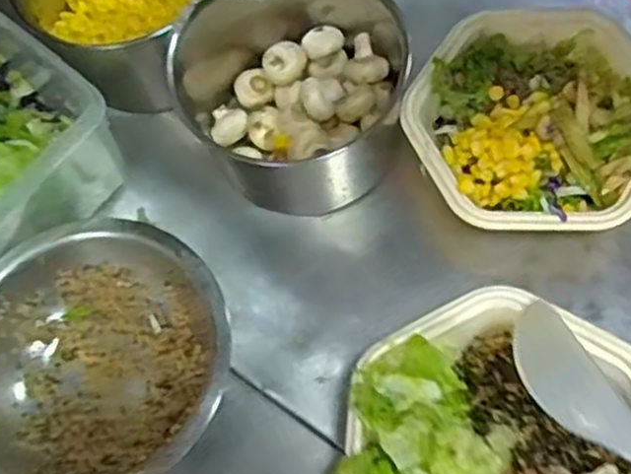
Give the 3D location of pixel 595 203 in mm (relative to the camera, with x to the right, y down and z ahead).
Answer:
(208, -25, 560)

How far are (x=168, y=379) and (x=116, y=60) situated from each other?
0.256 m

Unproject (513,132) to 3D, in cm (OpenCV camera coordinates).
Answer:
(14.4, -7.6, 55.0)

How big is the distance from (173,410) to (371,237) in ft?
0.671

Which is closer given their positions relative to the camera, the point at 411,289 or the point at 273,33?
the point at 411,289

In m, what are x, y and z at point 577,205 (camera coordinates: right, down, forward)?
(0.197, -0.024, 0.567)

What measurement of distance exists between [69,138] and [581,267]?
403mm

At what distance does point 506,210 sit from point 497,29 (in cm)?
16.1

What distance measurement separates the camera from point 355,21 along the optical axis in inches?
25.41

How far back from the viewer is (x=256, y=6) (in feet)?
1.900

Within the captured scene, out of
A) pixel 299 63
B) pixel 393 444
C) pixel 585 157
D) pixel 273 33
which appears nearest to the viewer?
pixel 393 444

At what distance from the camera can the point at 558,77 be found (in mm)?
586

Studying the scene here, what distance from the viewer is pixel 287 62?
61.9 centimetres

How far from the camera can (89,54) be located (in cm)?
61.0

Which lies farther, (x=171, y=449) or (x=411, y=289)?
(x=411, y=289)

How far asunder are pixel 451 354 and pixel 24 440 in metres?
0.307

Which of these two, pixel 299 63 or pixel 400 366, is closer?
pixel 400 366

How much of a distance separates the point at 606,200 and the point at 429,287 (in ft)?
0.483

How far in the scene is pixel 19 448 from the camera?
21.61 inches

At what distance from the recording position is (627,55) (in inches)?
23.30

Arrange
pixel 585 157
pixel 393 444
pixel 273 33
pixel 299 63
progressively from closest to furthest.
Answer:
pixel 393 444, pixel 585 157, pixel 299 63, pixel 273 33

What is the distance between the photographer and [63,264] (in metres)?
0.598

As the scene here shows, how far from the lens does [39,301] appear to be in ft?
1.967
